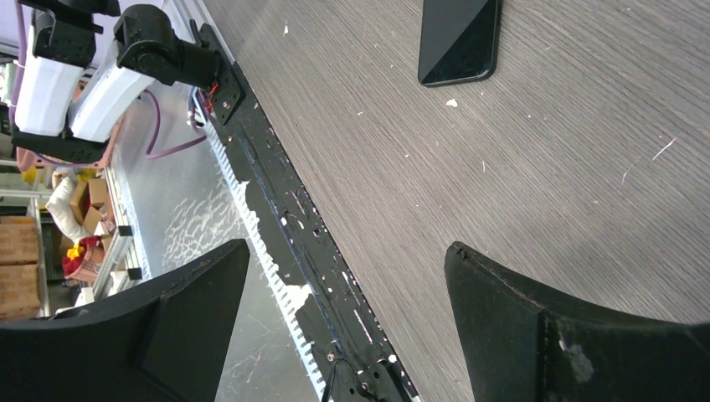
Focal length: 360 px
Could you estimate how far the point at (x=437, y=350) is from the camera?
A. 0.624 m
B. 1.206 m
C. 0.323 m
C
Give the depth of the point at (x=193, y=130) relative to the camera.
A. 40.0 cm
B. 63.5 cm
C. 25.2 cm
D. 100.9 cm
B
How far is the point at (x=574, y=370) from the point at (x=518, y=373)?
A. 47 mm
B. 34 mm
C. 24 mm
C
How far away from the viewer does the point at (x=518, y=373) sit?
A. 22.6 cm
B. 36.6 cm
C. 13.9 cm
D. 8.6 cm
D
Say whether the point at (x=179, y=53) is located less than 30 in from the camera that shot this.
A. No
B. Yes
B
